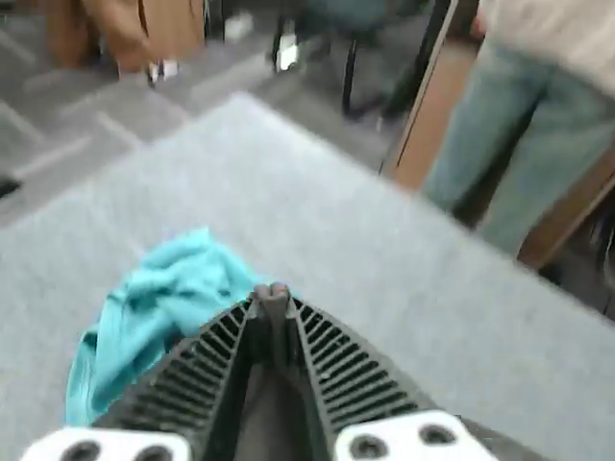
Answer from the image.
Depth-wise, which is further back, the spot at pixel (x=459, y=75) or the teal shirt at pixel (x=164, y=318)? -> the spot at pixel (x=459, y=75)
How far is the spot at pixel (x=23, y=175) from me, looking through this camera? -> around 1561mm
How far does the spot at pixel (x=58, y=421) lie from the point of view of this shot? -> around 379mm
